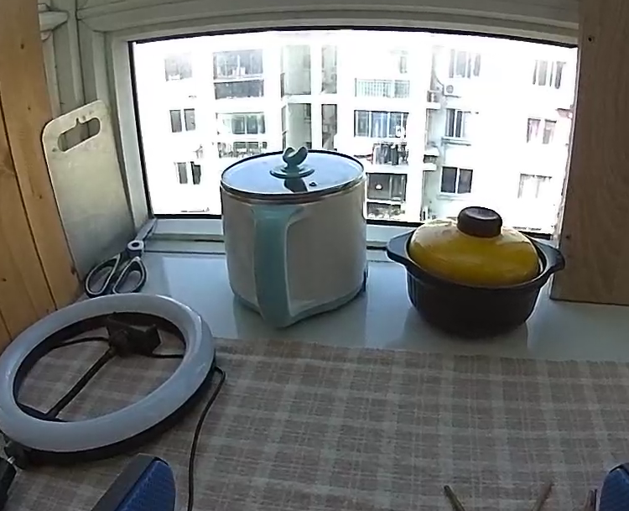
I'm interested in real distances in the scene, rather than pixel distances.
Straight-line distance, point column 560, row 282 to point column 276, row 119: 445 millimetres.
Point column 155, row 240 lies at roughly 792 millimetres from the camera.
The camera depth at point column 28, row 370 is 513 millimetres.
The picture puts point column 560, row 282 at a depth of 593 millimetres.
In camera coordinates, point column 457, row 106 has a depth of 664 millimetres.
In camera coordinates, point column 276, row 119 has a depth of 722 millimetres.
